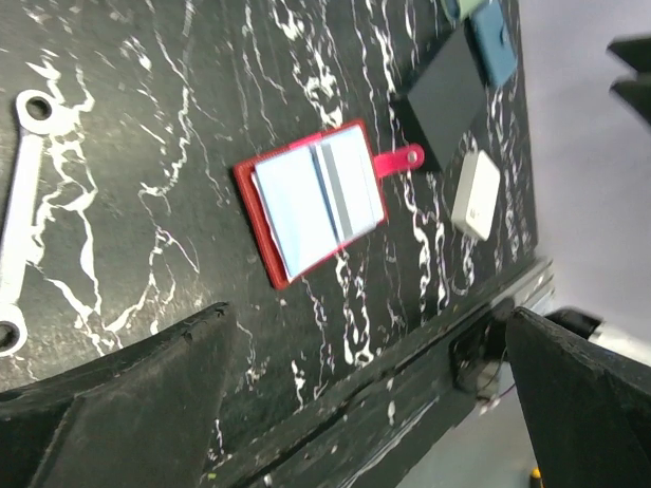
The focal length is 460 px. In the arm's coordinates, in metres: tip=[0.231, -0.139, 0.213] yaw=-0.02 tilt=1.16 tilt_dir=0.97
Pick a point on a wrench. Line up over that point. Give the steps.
Wrench: pixel (43, 116)
Going straight down, the gripper lands at: (112, 285)
Error right in the picture ≈ -0.037 m
Error up in the picture ≈ 0.092 m
Picture right, in the arm's axes = (cos(yaw), sin(yaw)) = (cos(-0.02), sin(-0.02)) = (1.000, -0.020)
Picture up, in the arm's axes = (-sin(yaw), cos(yaw)) = (0.020, 1.000)
Move = error right × picture right + error up × picture up = -0.037 × (1.000, -0.020) + 0.092 × (0.020, 1.000) = (-0.035, 0.093) m
Goal = tip + move = (0.231, -0.139) + (-0.035, 0.093) = (0.196, -0.046) m
Distance to move = √((-0.035)² + 0.093²) = 0.099 m
Lined up before the move (within 0.02 m)? 0.099 ≥ 0.02, so no
